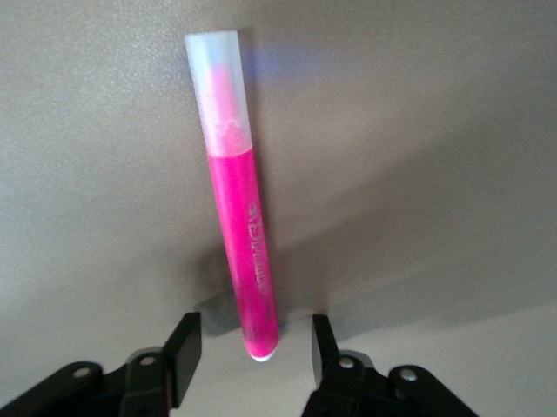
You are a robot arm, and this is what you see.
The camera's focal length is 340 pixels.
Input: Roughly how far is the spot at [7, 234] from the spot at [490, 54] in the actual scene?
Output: 0.198 m
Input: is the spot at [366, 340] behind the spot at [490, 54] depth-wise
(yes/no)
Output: yes
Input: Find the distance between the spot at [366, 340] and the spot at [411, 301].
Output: 0.031 m
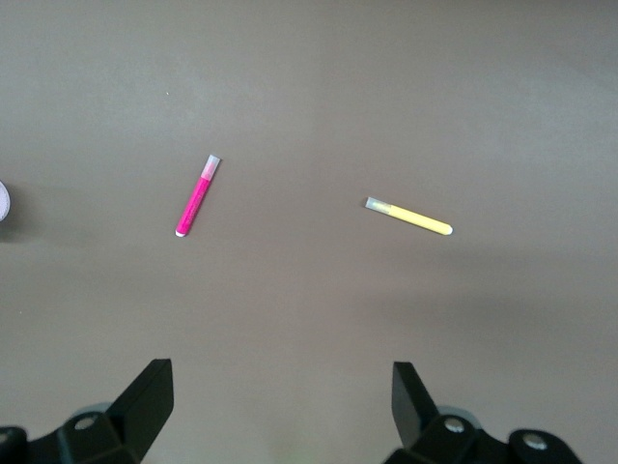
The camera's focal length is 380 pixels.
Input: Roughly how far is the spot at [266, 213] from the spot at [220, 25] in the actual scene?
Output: 0.271 m
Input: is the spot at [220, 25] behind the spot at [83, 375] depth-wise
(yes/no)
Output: no
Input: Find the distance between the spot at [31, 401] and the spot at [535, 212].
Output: 0.885 m
